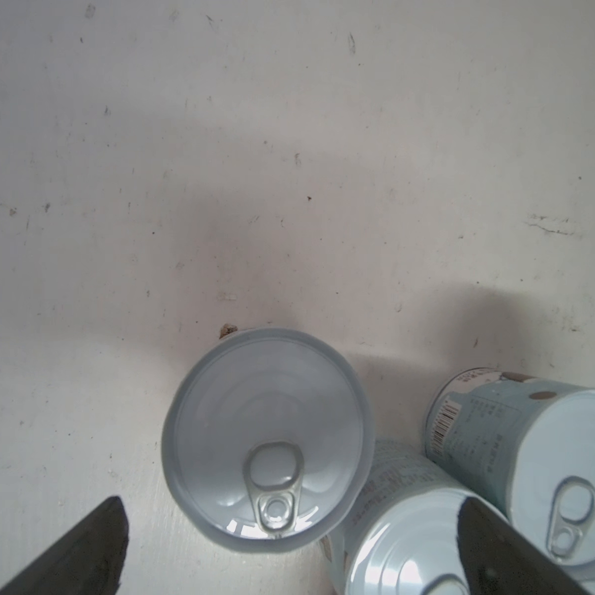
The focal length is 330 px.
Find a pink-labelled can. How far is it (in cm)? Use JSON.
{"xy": [267, 438], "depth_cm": 11.6}
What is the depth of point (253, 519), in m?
0.12
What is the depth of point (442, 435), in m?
0.18
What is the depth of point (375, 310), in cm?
18.6
